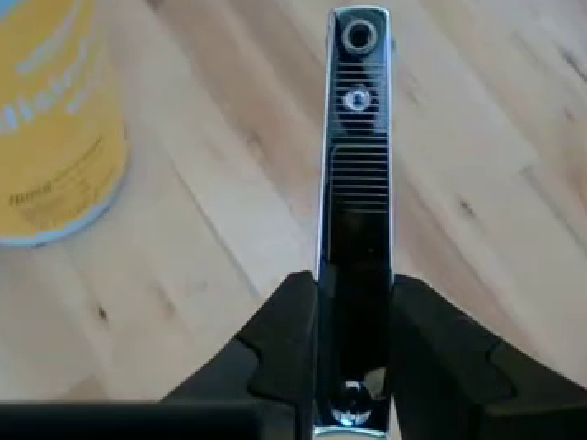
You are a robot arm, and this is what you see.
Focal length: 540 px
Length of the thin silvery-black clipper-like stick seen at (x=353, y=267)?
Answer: 8.3 centimeters
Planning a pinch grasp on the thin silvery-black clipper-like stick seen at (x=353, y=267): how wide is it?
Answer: 1.4 centimeters
